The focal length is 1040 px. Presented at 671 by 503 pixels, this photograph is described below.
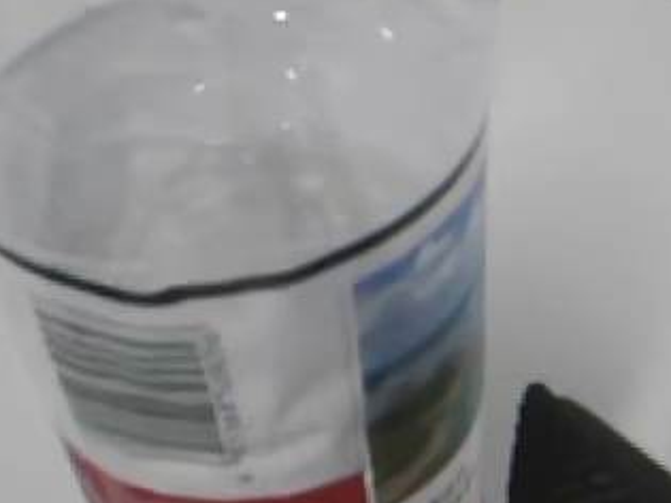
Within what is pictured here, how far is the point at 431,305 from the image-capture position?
0.400ft

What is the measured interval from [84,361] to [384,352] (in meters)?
0.034

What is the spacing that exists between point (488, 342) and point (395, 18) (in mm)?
162

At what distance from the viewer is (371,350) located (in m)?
0.117

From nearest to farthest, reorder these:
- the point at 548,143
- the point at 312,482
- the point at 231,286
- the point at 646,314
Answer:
the point at 231,286, the point at 312,482, the point at 646,314, the point at 548,143

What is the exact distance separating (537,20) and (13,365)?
218 mm

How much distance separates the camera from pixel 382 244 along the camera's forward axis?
4.36 inches

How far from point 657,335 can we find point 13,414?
0.517 feet

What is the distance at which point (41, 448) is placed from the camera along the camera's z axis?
246 millimetres

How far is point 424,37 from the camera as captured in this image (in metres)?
0.372

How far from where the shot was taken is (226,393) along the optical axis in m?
0.114

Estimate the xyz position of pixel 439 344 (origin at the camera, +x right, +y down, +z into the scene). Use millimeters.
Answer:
(12, 11, 126)

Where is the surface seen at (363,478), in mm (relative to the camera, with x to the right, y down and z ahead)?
(3, 28, 130)

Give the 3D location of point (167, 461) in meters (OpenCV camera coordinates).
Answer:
(-0.020, 0.025, 0.123)

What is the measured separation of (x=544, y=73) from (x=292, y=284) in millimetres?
263

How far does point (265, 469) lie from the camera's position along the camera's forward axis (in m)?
0.124

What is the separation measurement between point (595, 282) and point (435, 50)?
0.395 feet

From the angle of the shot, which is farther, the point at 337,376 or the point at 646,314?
the point at 646,314

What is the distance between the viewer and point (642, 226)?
29.0cm

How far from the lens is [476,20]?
381 millimetres

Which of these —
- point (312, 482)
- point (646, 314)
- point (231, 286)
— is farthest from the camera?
point (646, 314)

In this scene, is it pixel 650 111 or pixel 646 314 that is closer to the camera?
pixel 646 314
